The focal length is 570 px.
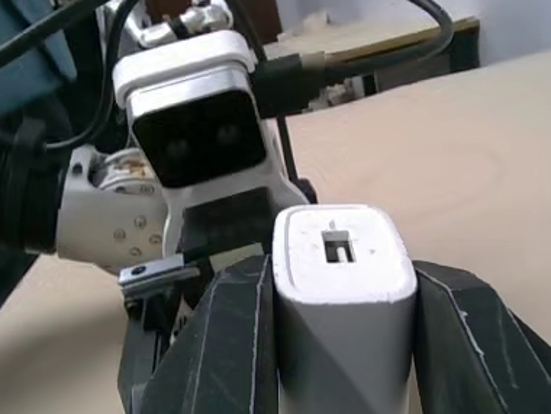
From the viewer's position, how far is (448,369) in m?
0.073

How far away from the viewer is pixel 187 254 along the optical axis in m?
0.186

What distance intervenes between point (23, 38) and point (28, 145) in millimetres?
93

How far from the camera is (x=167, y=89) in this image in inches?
7.19

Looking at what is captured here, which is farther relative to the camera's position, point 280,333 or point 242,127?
point 242,127

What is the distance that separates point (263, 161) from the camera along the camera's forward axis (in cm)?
20.4

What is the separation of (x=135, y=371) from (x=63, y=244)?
0.451 ft

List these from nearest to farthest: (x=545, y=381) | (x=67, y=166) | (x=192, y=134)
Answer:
(x=545, y=381) < (x=192, y=134) < (x=67, y=166)

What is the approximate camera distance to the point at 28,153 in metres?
0.271

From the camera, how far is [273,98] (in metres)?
0.202

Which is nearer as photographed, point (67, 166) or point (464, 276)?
point (464, 276)

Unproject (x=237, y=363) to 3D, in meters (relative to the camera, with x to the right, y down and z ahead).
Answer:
(-0.004, 0.018, 0.065)

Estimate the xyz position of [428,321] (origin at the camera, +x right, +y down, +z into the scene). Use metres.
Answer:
(0.023, 0.017, 0.083)

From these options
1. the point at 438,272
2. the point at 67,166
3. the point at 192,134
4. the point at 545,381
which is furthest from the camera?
the point at 67,166

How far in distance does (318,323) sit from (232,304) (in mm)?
15

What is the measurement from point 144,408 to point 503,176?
357 mm

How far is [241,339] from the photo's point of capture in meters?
0.069

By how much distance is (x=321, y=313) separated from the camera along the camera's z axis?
8.5cm

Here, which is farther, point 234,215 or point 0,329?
point 0,329

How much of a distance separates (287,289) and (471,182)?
0.323 m

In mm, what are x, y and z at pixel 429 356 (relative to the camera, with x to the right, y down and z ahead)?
(22, 22, 82)

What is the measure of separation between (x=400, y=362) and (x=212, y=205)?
125 millimetres

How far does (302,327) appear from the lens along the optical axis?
0.086m
